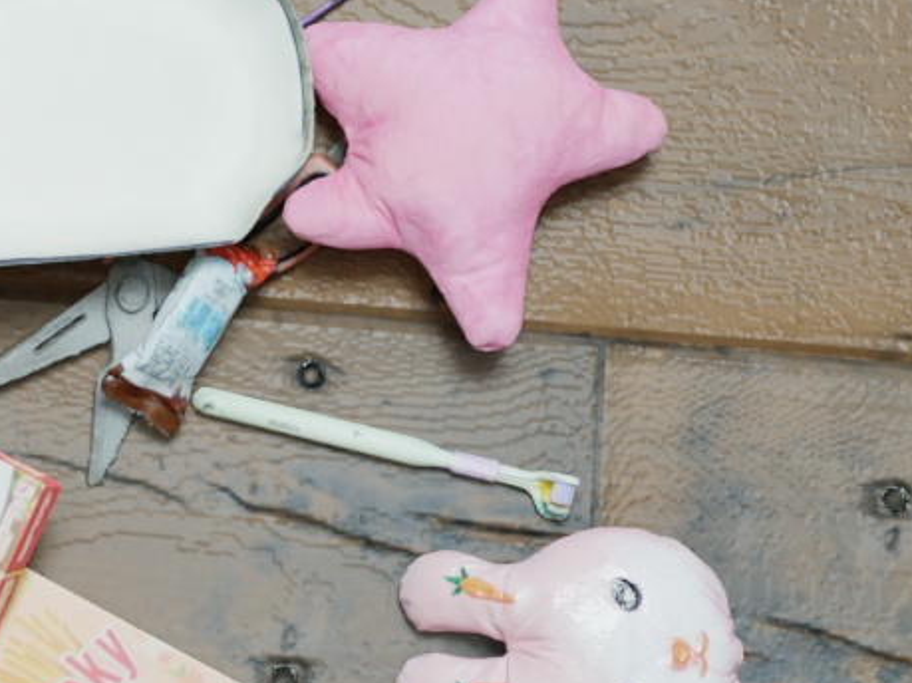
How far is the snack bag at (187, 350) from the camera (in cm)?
87.6
